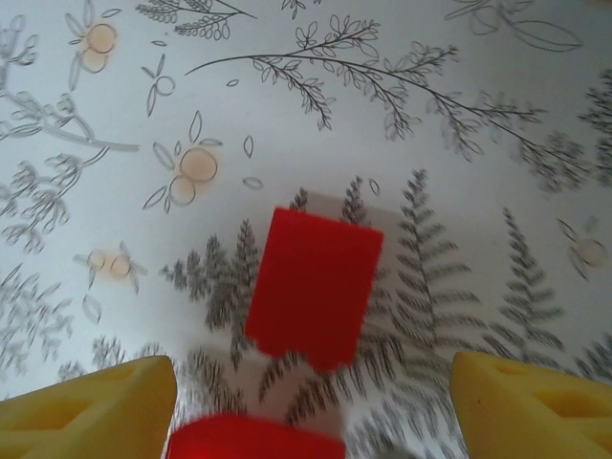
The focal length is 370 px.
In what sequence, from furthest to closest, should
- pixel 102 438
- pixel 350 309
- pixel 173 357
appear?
1. pixel 173 357
2. pixel 350 309
3. pixel 102 438

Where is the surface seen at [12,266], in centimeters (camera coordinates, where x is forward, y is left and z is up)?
(13.0, 10.4, -1.3)

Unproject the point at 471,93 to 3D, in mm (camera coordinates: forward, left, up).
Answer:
(116, -51, 43)

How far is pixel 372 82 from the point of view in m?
0.119

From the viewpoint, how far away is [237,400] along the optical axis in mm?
120

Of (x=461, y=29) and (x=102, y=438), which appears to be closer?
(x=102, y=438)

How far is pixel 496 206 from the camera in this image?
0.114 metres

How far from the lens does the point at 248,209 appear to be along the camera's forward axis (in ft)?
0.400

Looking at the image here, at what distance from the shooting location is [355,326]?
0.335 feet

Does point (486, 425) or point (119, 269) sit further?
point (119, 269)

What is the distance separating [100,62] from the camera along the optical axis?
0.422 feet

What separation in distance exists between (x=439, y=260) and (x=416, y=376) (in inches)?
1.44

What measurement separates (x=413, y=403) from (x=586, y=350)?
0.176 ft

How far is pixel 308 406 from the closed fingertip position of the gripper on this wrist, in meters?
0.032

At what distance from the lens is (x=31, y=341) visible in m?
0.128

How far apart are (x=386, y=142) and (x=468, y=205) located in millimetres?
32

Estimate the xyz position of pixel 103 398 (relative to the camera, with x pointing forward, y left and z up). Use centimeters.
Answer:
(6.9, 3.9, -3.2)

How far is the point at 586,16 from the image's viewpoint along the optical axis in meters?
0.113

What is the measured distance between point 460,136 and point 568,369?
78 millimetres

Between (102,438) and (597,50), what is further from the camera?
(597,50)

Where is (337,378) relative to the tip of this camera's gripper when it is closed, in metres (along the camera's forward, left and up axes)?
(0.024, -0.008, -0.011)

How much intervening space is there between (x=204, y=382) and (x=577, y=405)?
101 millimetres

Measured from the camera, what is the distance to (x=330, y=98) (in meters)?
0.120

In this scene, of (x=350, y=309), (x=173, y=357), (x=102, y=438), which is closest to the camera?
(x=102, y=438)

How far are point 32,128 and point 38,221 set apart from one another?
33mm

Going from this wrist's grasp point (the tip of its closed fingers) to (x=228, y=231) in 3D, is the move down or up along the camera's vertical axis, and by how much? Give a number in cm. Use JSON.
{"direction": "up", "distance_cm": 3.5}

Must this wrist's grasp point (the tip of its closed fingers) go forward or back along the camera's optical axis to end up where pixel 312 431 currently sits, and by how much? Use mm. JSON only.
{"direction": "forward", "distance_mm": 24}
